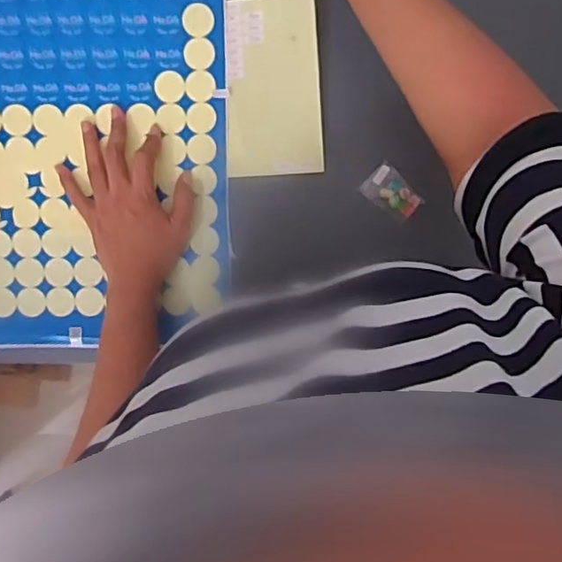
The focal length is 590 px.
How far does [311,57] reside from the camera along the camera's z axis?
0.545 metres

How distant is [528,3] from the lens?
57.6 cm

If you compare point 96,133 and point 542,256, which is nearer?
point 542,256

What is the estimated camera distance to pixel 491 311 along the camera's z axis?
31.6 cm

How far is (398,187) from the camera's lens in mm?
562

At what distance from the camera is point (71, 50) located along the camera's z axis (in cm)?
55.6

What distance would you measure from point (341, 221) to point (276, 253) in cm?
6.9

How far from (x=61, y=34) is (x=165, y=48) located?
96 mm

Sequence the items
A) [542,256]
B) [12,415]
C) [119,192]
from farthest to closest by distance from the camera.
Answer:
1. [12,415]
2. [119,192]
3. [542,256]

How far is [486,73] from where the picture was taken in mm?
416

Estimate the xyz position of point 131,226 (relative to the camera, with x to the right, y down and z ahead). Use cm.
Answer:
(-13.6, -5.0, 54.0)

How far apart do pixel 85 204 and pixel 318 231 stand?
0.223m

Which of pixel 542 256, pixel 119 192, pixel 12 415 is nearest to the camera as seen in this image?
pixel 542 256

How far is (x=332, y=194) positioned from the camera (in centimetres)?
56.3

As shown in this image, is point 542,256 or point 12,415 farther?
point 12,415

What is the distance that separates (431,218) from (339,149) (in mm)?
109

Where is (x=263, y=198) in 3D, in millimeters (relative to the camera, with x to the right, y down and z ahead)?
(-17, -79, 572)

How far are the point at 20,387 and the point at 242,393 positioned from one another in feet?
4.020

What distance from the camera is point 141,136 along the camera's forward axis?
1.864ft

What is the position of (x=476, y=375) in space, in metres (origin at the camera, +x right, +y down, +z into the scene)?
(0.089, 0.043, 0.268)

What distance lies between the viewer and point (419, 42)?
17.27 inches

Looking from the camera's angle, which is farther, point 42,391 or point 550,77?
point 42,391

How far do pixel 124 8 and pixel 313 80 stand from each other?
18.7 centimetres
